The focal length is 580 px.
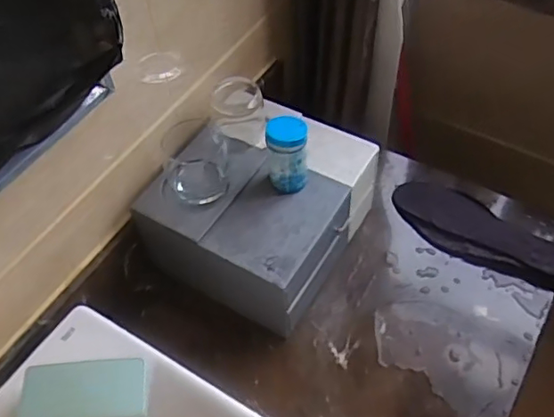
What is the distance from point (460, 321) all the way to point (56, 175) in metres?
0.520

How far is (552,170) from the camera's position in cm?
117.3

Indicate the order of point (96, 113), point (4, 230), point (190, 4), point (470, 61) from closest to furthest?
point (4, 230) < point (96, 113) < point (190, 4) < point (470, 61)

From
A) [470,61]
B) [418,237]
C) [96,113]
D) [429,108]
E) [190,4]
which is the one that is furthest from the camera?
[429,108]

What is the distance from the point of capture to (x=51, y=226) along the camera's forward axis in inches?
25.27

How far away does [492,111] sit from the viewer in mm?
1138

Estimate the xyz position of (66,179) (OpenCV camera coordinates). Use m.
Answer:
(-0.232, -0.032, 0.635)

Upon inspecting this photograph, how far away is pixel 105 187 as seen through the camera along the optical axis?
0.694m

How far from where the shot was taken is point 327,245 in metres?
0.717

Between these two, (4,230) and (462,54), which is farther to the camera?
(462,54)

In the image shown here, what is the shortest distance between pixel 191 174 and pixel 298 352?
0.854ft

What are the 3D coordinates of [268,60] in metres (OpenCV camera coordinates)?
(-0.014, -0.240, 0.935)

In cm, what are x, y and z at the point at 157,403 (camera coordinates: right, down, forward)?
(-12.1, 19.7, 58.1)

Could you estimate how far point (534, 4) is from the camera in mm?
912

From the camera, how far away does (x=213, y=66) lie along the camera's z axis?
79.7cm

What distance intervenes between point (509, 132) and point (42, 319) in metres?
0.936

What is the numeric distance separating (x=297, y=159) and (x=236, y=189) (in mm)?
96

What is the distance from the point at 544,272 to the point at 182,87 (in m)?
0.538

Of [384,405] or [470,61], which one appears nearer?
[384,405]

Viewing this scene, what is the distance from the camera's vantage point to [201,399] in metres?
0.573

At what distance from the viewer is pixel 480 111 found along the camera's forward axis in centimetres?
114.7

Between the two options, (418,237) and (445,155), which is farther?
(445,155)

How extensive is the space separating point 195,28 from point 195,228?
0.263 m
